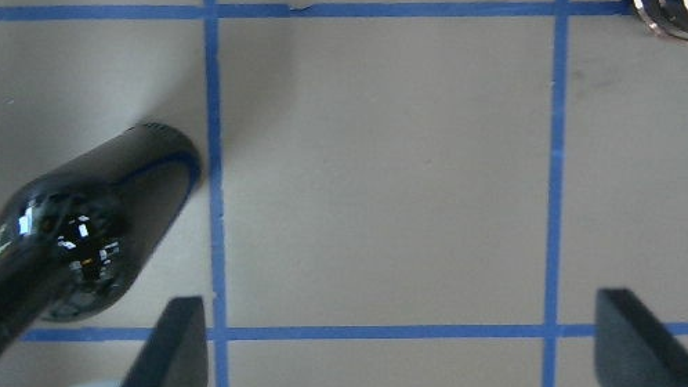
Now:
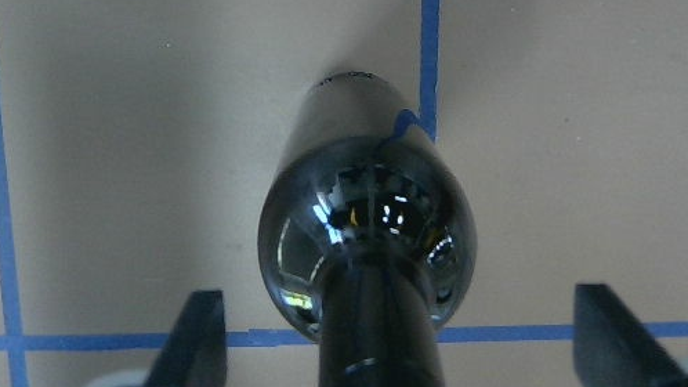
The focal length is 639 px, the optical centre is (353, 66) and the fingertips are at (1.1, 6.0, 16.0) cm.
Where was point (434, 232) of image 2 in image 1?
[103, 240]
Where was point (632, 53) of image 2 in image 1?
[372, 108]
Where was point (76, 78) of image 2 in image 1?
out of view
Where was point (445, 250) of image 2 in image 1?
[111, 251]
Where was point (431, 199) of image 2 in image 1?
[106, 221]
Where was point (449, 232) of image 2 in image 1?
[118, 241]
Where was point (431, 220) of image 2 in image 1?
[101, 233]
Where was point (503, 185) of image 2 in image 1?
[277, 211]
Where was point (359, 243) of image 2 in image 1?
[37, 240]
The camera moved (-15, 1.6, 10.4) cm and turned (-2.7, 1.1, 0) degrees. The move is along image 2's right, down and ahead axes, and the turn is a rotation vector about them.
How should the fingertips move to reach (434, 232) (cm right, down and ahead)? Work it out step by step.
In image 1: (103, 240)
Lens distortion: small
Corrected for the turn = (103, 240) rotated by (2.7, -1.1, 0) degrees = (92, 209)
Disparity in x = 92 − 434 = -342 px
Pixels from centre = 92 − 353 = -261 px
Depth = (focal length × move right − pixels from centre × move ahead) / disparity = (639 × (-15) − (-261) × 10.4) / (-342) = (-9585 − (-2714.4)) / (-342) = -6870.6 / (-342) = 20.1 cm
Right of the camera = (x − centre x) × depth / focal length = (434 − 353) × 20.1 / 639 = 2.5 cm
Down from the camera = (y − centre y) × depth / focal length = (232 − 66) × 20.1 / 639 = 5.2 cm
Offset = (right, down, depth) − fingertips = (2.5, 5.2, 20.1) − (1.1, 6.0, 16.0) = (1.4, -0.8, 4.1) cm
Would the fingertips close on that exact spot? no
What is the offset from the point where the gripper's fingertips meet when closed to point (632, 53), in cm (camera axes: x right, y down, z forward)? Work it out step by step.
In image 1: (372, 108)
Lens distortion: small
Corrected for the turn = (372, 108) rotated by (2.7, -1.1, 0) degrees = (360, 78)
Disparity in x = 360 − 632 = -272 px
Pixels from centre = 360 − 353 = 7 px
Depth = (focal length × move right − pixels from centre × move ahead) / disparity = (639 × (-15) − 7 × 10.4) / (-272) = (-9585 − 72.8) / (-272) = -9657.8 / (-272) = 35.5 cm
Right of the camera = (x − centre x) × depth / focal length = (632 − 353) × 35.5 / 639 = 15.5 cm
Down from the camera = (y − centre y) × depth / focal length = (53 − 66) × 35.5 / 639 = -0.7 cm
Offset = (right, down, depth) − fingertips = (15.5, -0.7, 35.5) − (1.1, 6.0, 16.0) = (14.4, -6.7, 19.5) cm
Would the fingertips close on that exact spot? no
